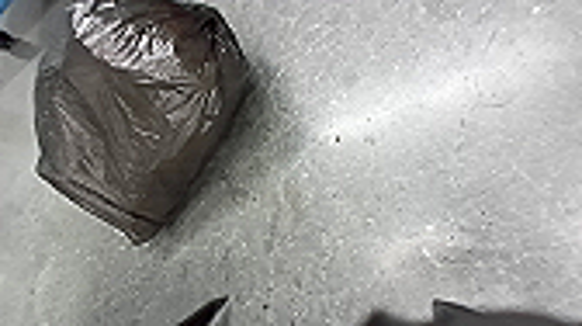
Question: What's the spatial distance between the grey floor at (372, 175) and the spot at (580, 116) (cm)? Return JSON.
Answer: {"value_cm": 19.5}

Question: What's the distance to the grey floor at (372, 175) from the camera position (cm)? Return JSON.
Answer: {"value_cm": 37.0}

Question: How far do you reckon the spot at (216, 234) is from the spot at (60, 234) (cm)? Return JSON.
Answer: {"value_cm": 47.5}

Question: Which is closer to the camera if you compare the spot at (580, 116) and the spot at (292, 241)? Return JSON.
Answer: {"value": "spot at (580, 116)"}

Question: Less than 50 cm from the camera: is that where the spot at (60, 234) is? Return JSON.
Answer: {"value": false}

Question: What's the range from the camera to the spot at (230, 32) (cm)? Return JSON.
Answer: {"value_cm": 41.3}

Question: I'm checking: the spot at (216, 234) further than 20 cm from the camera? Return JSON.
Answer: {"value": true}

